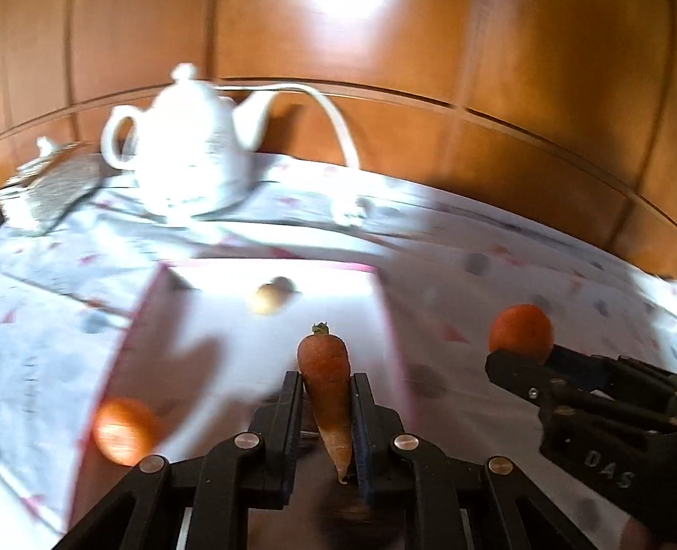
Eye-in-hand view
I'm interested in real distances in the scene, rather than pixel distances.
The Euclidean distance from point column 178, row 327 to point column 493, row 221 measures 0.458 m.
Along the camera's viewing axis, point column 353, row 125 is 0.426 m out.
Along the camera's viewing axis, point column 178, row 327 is 0.221 m out.
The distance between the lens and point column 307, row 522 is 0.127 m.
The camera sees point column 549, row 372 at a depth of 0.117 m.
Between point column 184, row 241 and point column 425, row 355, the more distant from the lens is point column 184, row 241.
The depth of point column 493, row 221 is 0.451 m.
